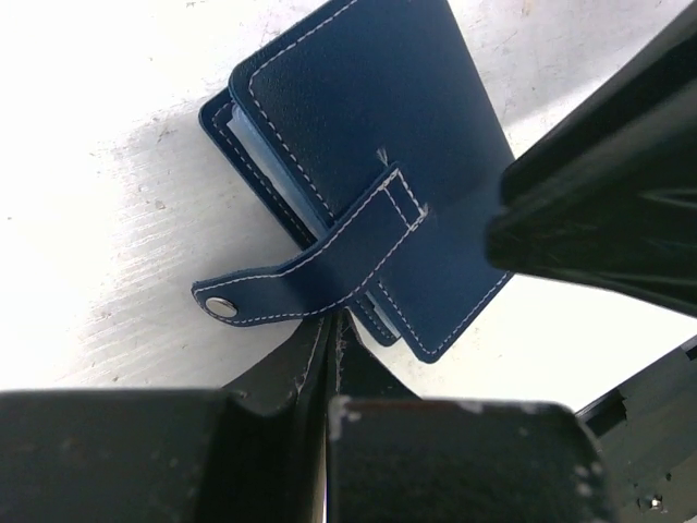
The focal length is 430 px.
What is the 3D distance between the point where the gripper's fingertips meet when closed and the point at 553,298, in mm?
109

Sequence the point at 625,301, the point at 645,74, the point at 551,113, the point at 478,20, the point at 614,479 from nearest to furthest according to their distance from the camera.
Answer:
the point at 645,74 < the point at 478,20 < the point at 551,113 < the point at 625,301 < the point at 614,479

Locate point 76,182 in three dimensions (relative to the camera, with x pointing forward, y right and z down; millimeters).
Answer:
(114, -72, -23)

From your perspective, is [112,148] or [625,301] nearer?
[112,148]

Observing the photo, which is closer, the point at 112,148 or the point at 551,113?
the point at 112,148

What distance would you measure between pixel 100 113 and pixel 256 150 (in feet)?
0.139

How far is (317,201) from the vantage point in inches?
4.25

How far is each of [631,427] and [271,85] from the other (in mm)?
276

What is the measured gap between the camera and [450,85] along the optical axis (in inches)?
4.86

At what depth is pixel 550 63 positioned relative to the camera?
16.0cm

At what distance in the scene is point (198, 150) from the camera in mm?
123

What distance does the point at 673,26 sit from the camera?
89mm

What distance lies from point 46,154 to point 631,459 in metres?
0.324

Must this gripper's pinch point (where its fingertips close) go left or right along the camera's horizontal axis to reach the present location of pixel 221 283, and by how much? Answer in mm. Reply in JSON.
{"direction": "left", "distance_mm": 31}

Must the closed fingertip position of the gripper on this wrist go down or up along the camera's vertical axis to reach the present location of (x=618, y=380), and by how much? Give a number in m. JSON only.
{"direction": "down", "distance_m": 0.045}

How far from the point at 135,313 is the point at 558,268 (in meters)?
0.117

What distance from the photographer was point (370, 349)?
6.47 inches

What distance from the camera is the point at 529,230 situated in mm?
93

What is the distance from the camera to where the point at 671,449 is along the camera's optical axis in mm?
270

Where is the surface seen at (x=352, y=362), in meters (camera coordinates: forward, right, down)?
(0.093, 0.001, 0.021)

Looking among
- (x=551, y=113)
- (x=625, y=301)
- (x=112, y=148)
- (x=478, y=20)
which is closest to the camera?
(x=112, y=148)

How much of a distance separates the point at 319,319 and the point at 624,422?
0.222 m

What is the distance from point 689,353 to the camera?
0.846ft

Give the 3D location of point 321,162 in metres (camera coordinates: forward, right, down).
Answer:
(0.106, -0.006, -0.025)

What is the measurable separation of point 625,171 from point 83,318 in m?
0.138

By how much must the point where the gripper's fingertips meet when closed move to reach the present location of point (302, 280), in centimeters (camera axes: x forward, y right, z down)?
(-3.7, -0.6, -1.3)

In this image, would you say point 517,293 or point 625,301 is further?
point 625,301
